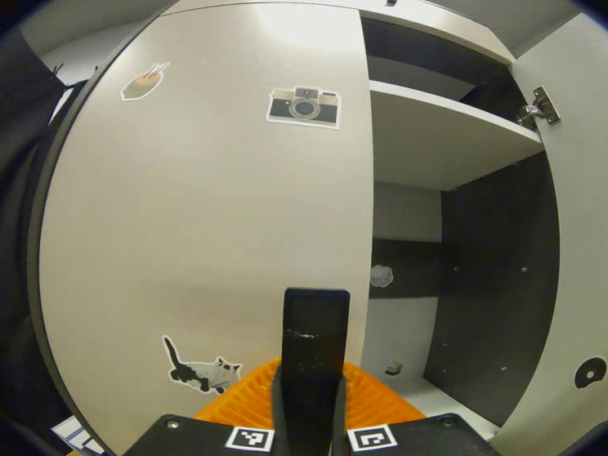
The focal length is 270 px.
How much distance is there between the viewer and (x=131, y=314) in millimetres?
140

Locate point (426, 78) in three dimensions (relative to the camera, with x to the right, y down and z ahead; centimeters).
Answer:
(19.4, -27.3, 31.8)

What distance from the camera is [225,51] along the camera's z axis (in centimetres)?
17.5

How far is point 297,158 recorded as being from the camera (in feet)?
0.537

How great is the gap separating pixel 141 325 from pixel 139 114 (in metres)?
0.179

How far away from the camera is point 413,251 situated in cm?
47.1

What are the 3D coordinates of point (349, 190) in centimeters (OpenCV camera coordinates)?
(2.9, -2.7, 16.2)

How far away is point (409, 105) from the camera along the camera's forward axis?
20.8cm

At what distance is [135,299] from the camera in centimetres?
14.2

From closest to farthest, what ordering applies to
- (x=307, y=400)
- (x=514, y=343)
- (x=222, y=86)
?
(x=307, y=400), (x=222, y=86), (x=514, y=343)

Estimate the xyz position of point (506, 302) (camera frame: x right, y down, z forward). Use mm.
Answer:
(279, 115, 267)

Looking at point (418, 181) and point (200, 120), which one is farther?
point (418, 181)

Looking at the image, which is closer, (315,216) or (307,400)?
(307,400)

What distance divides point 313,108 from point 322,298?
0.145 m

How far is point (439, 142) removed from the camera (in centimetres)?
27.2

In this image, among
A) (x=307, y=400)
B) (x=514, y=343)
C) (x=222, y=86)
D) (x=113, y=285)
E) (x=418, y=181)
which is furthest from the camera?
(x=418, y=181)

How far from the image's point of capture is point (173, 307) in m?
0.144

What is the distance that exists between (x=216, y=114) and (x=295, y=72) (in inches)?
2.92

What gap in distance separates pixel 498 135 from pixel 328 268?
0.254 m

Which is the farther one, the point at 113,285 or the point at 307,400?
the point at 113,285

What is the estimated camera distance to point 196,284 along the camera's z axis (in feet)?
0.483

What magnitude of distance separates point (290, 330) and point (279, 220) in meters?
0.074

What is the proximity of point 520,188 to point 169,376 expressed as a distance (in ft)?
1.425
